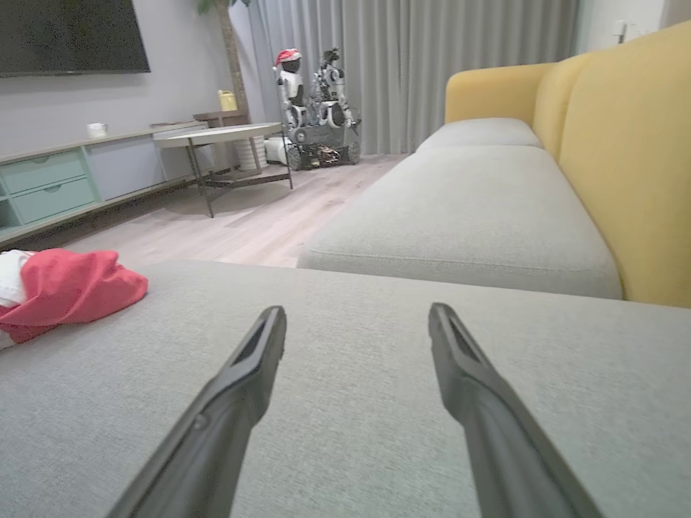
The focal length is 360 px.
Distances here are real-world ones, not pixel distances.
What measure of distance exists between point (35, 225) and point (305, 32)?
3.048 m

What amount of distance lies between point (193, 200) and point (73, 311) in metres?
2.458

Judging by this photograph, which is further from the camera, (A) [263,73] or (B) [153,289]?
(A) [263,73]

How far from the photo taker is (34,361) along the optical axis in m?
0.362

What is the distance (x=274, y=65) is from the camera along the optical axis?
372.0 centimetres

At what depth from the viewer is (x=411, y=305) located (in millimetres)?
384

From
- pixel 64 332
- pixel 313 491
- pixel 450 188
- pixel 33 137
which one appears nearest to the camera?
pixel 313 491

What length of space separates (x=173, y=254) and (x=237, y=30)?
9.476ft

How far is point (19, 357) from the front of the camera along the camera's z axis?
37.5 cm

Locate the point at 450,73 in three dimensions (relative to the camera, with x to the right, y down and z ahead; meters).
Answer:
(0.971, -1.701, 3.362)

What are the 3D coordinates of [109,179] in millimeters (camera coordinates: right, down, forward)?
(-1428, -480, 2189)

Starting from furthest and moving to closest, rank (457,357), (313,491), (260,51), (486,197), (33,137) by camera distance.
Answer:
(260,51)
(33,137)
(486,197)
(313,491)
(457,357)

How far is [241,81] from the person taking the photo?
3.383 m

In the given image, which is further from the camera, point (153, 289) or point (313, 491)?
point (153, 289)

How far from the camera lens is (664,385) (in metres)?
0.243

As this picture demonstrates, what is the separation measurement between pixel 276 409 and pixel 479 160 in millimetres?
1087

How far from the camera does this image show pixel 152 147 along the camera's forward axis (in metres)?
2.443

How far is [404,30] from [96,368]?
3820 mm

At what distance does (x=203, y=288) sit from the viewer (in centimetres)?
48.4

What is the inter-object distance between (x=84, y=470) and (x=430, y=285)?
0.378 meters

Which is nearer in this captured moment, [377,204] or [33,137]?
[377,204]

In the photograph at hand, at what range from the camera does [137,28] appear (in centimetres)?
259.7

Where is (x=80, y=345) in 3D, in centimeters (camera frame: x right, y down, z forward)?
(-28.9, 9.5, 37.9)
